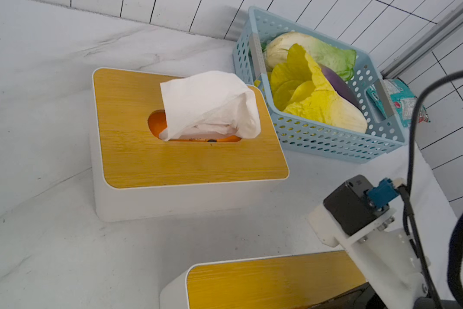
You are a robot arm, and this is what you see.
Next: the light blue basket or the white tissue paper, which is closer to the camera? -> The white tissue paper.
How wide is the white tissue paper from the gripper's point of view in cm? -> 6.9 centimeters.
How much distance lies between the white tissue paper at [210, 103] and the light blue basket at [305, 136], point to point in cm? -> 24.4 centimeters.
